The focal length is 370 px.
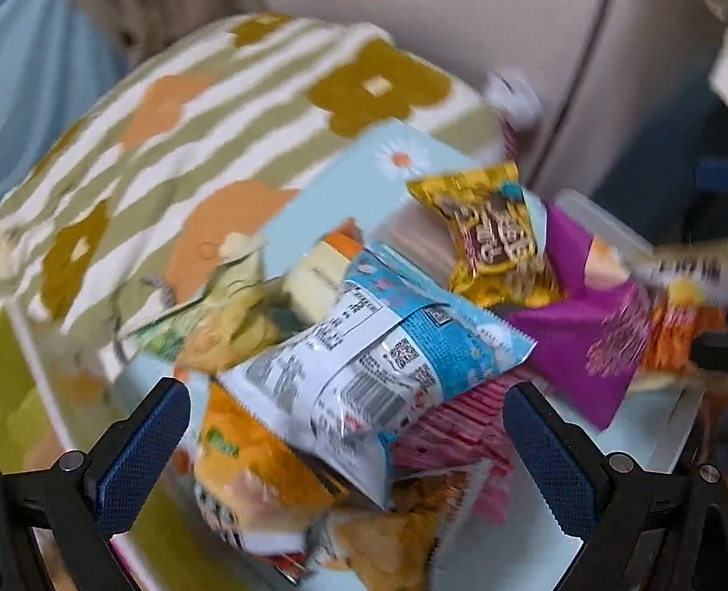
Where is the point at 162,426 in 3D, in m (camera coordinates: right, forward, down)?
(-0.054, 0.085, 0.036)

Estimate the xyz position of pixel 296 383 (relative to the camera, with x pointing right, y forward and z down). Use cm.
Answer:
(-3.0, 16.3, 4.0)

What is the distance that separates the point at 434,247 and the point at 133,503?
251 mm

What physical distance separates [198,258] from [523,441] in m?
0.552

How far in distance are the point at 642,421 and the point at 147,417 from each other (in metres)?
0.322

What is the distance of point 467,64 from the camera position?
2.664 ft

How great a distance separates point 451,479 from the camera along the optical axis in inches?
7.12

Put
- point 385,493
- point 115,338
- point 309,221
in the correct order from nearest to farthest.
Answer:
point 385,493 → point 309,221 → point 115,338

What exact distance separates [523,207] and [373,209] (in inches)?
5.65

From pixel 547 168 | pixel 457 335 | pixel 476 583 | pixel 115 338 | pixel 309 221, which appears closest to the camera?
pixel 457 335

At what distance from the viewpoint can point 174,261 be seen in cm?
55.1

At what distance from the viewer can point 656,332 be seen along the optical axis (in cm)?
20.1

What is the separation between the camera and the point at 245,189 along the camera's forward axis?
60.1cm

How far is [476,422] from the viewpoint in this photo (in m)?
0.191

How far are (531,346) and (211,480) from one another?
188 mm

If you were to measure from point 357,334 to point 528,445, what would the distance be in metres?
0.093

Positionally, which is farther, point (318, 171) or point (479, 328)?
point (318, 171)

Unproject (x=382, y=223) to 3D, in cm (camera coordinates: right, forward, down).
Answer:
(1.7, 32.4, -6.4)

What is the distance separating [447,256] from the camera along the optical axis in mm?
271

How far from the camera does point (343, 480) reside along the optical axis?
175 mm

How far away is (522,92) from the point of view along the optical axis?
734 millimetres

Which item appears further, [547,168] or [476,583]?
[547,168]
